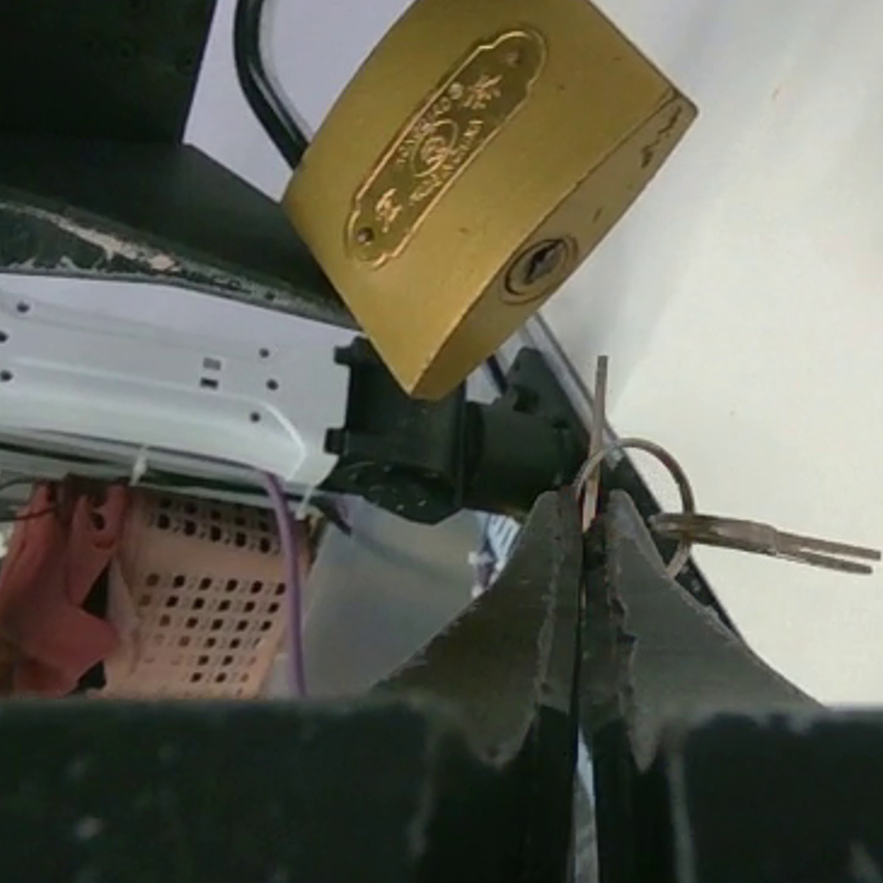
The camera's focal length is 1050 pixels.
<question>From this photo, how wide is the larger padlock at <499, 134>?
[A] 142 mm
[B] 95 mm
[C] 64 mm</question>
<answer>[C] 64 mm</answer>
<question>Estimate how far from the lens the orange cloth at <49, 642> is.
[A] 3119 mm
[B] 864 mm
[C] 1642 mm</question>
<answer>[B] 864 mm</answer>
